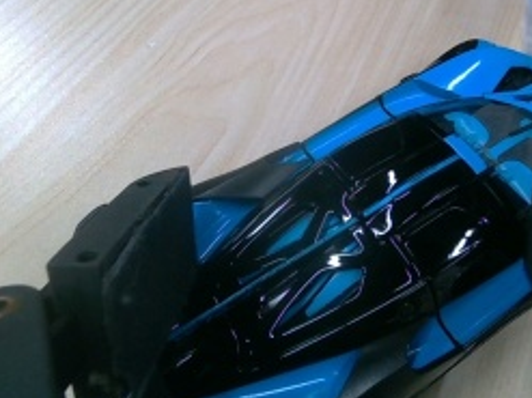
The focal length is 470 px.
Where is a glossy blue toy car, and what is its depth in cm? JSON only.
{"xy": [362, 280], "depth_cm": 8.3}
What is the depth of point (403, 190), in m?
0.09
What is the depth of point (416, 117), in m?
0.11
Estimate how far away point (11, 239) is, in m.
0.13
